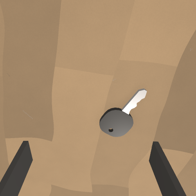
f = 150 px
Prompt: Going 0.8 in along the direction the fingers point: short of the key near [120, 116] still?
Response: Yes.

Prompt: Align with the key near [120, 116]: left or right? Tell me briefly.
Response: In this image, the key near [120, 116] sits on the gripper's right.

